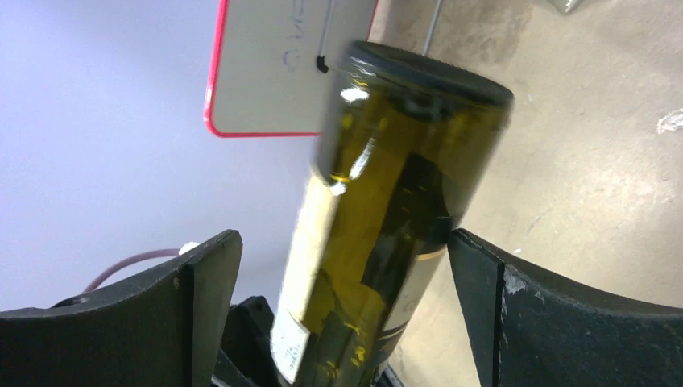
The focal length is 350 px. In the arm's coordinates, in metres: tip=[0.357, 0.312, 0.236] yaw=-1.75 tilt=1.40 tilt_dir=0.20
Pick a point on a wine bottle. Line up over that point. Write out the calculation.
Wine bottle: pixel (418, 113)
Going straight down, the gripper lands at: (632, 254)
Offset right in the image ~ 0.058 m (as if seen from straight overhead; perspective puts the point's pixel left of the landing spot)
Offset up in the image ~ 0.028 m
Image right, in the arm's axes = (cos(yaw), sin(yaw)) = (cos(-1.75), sin(-1.75)) = (-0.178, -0.984)
Image up, in the arm's axes = (-sin(yaw), cos(yaw)) = (0.984, -0.178)
Move = offset right * image right + offset up * image up = 0.058 * (-0.178, -0.984) + 0.028 * (0.984, -0.178) = (0.017, -0.062) m
Target = tip + move = (0.357, 0.312) + (0.017, -0.062) = (0.374, 0.250) m
Length of the move = sqrt(0.017**2 + (-0.062)**2) = 0.064 m
Lined up before moving (within 0.02 m)? 0.064 >= 0.02, so no
